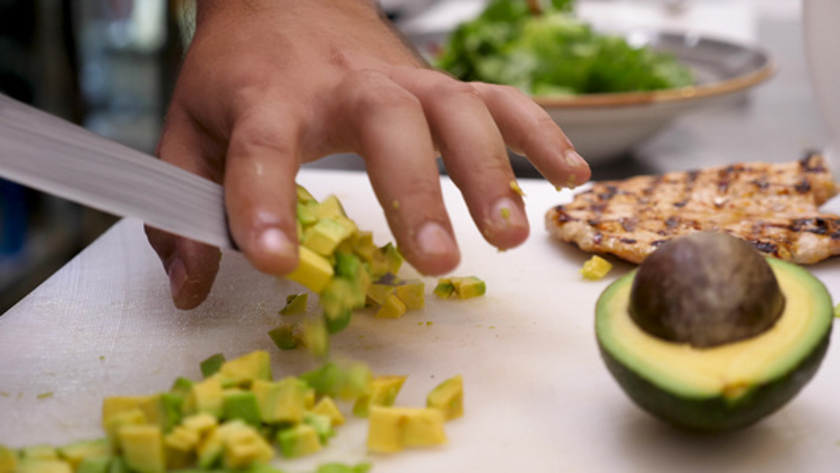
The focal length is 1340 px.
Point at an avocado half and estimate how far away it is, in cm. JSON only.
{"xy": [722, 366], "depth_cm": 41.5}
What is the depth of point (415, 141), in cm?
48.0
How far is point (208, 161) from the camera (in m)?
0.552
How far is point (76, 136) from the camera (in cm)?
46.9
